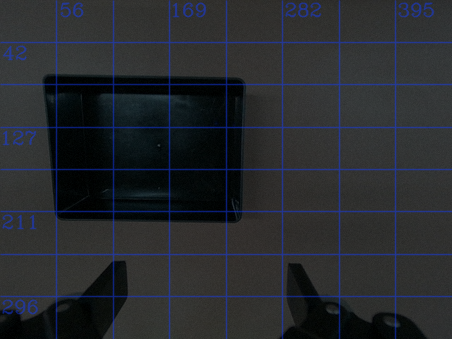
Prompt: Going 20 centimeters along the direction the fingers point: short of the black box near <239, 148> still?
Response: yes

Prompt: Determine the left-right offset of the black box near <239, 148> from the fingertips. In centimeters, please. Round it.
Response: Roughly 3 centimeters right for the black box near <239, 148>.

